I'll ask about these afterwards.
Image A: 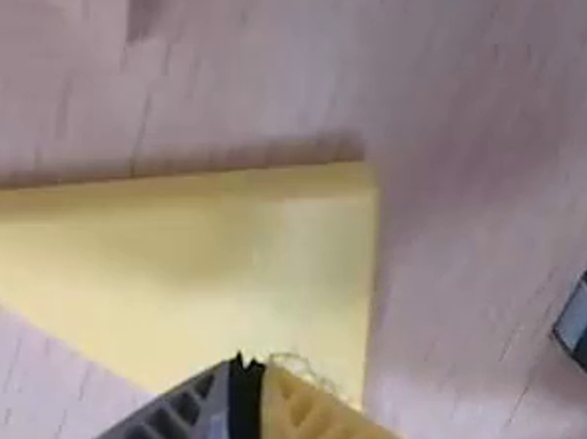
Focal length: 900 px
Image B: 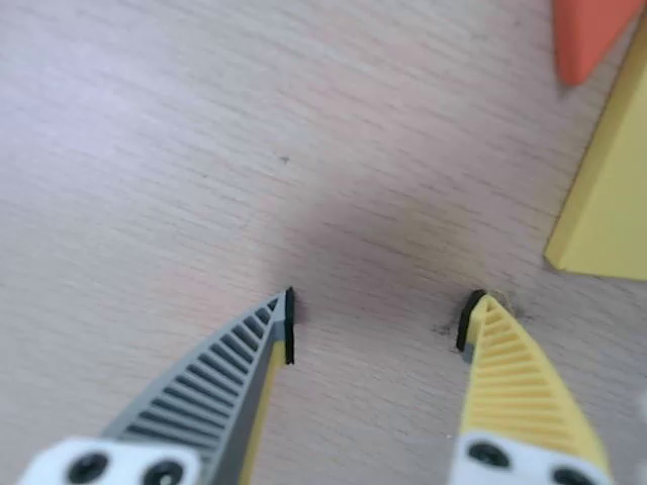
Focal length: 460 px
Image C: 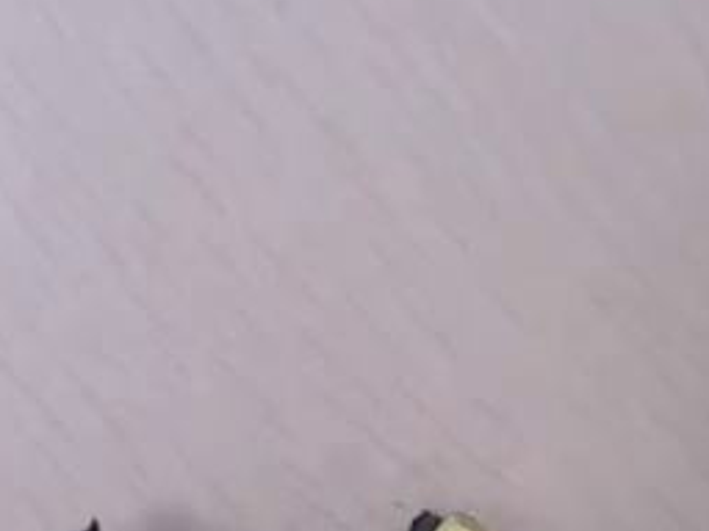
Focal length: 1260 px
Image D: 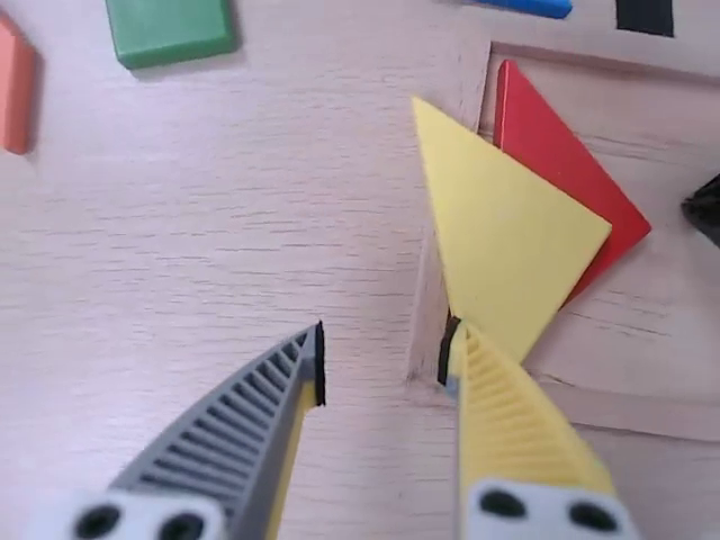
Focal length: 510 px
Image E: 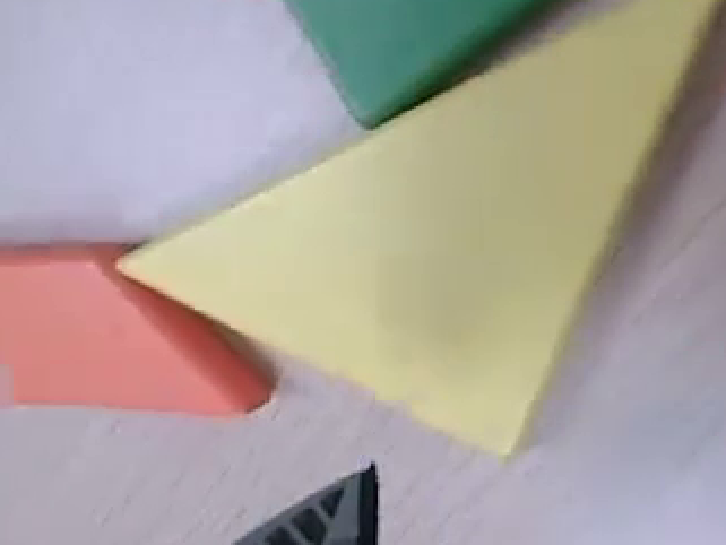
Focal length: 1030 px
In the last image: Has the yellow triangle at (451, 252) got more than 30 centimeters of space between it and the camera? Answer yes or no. No
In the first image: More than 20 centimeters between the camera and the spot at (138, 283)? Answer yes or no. No
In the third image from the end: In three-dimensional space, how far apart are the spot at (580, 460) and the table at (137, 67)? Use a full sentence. The distance of the spot at (580, 460) from the table at (137, 67) is about 5.8 centimeters.
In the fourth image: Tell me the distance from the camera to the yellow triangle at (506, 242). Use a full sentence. The distance between the lens and the yellow triangle at (506, 242) is 15.1 centimeters.
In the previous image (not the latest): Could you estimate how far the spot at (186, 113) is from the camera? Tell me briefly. The spot at (186, 113) is at a depth of 16.3 centimeters.
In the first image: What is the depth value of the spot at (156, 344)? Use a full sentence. Looking through the camera, the spot at (156, 344) is about 14.8 centimeters away.
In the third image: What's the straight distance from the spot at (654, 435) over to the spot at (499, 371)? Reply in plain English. Straight-line distance, the spot at (654, 435) to the spot at (499, 371): 1.6 centimeters.
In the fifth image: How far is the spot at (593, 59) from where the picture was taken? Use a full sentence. The spot at (593, 59) lies at roughly 12.4 centimeters from the camera.
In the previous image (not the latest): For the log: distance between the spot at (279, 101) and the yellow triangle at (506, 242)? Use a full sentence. distance from the spot at (279, 101) to the yellow triangle at (506, 242) is roughly 8.3 centimeters
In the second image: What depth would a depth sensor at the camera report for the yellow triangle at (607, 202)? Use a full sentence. In camera coordinates, the yellow triangle at (607, 202) has a depth of 9.4 centimeters.
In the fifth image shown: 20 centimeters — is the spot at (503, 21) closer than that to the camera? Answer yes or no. Yes
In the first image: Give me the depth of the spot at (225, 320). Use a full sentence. The camera's distance to the spot at (225, 320) comes out to 14.8 centimeters.
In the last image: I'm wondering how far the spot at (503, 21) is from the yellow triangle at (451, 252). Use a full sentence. The segment joining the yellow triangle at (451, 252) and the spot at (503, 21) has a length of 3.1 centimeters.
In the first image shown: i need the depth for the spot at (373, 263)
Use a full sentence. From the lens, the spot at (373, 263) is about 14.7 centimeters away.
